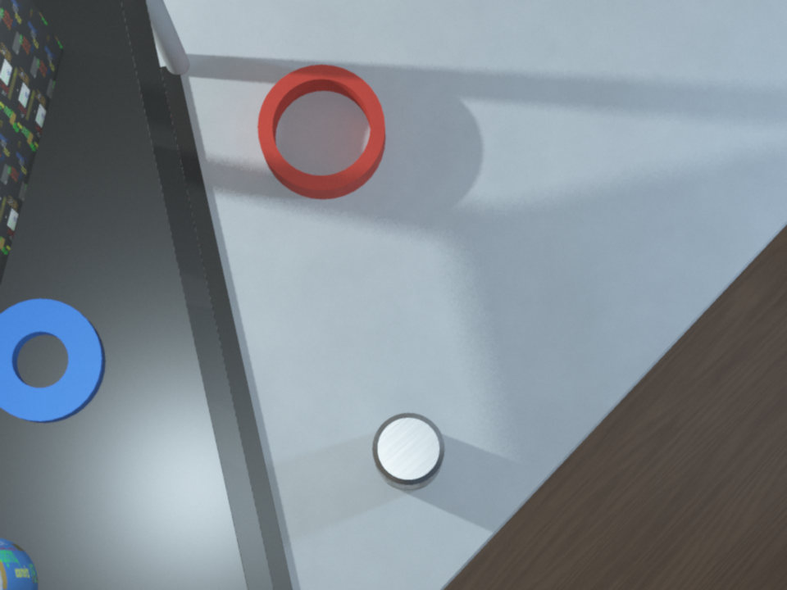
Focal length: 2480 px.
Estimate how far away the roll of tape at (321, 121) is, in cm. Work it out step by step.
Real span ~ 10.4 cm
Opposite edges: (321, 65), (321, 198)
Span in the image = 198 - 65 = 133 px
Depth = focal length * real span / span in the image = 2480 * 10.4 / 133 = 193.9 cm
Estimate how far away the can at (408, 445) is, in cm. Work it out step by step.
Real span ~ 5.6 cm
Opposite edges: (408, 413), (408, 490)
Span in the image = 490 - 413 = 77 px
Depth = focal length * real span / span in the image = 2480 * 5.6 / 77 = 180.4 cm
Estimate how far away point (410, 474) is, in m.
1.804
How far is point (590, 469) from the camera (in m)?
2.550
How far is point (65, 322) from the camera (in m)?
1.397
